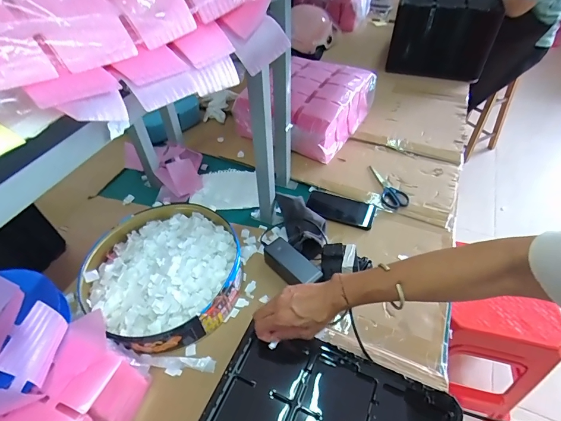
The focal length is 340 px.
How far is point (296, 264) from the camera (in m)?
0.681
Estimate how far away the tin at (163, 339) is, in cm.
69.6
